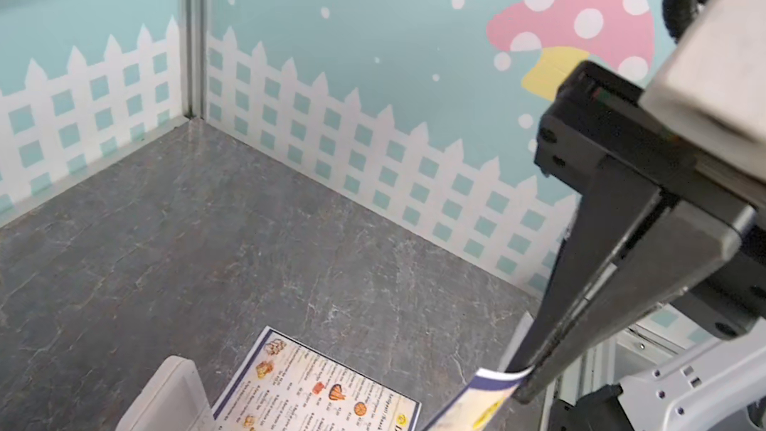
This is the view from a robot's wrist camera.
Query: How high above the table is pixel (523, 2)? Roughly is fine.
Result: 348 mm
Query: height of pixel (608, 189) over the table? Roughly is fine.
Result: 415 mm
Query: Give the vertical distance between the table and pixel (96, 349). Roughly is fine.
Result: 0 mm
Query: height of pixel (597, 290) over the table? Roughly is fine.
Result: 390 mm
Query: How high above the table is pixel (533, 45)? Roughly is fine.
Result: 309 mm
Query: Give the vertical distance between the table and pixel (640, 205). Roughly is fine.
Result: 416 mm
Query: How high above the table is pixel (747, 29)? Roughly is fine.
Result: 477 mm
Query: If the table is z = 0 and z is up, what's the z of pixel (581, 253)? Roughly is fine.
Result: 398 mm
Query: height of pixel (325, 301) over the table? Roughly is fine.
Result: 0 mm
